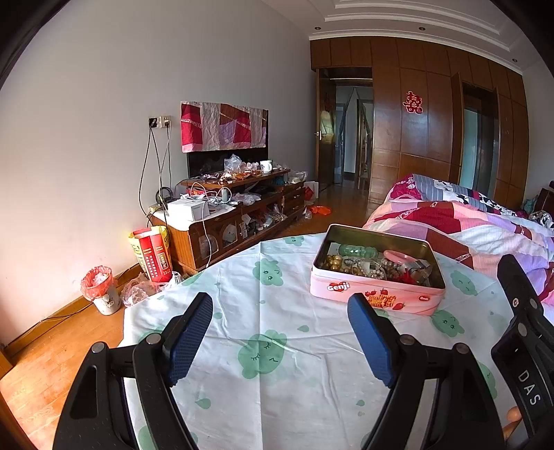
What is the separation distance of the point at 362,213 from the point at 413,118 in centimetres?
158.3

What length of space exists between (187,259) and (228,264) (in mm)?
957

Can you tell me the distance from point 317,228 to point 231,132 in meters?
1.156

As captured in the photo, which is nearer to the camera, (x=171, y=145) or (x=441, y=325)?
(x=441, y=325)

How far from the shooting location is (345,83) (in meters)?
2.942

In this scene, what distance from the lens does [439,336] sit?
0.193 metres

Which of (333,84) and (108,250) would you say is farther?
(333,84)

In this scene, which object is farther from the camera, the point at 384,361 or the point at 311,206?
the point at 311,206

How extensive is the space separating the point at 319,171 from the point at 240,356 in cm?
325.1

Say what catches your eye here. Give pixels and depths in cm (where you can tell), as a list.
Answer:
- pink metal tin (377, 296): 25.1 cm
- red-lined bin (100, 289): 81.6 cm
- pink bangle (398, 256)
- cluttered wooden TV cabinet (229, 222): 131.9 cm
- green bead bracelet (353, 249)

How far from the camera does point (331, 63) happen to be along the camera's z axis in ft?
7.728

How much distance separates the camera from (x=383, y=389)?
15.1 cm

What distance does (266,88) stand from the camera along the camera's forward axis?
73.31 inches

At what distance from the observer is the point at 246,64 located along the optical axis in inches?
59.78

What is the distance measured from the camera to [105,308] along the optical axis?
862mm

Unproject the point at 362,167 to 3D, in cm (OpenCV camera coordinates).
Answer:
(158.4, -136.8, 371.9)

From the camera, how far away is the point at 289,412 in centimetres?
13.9

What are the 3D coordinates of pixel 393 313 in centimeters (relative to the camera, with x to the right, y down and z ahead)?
(15.4, 10.1, 24.6)
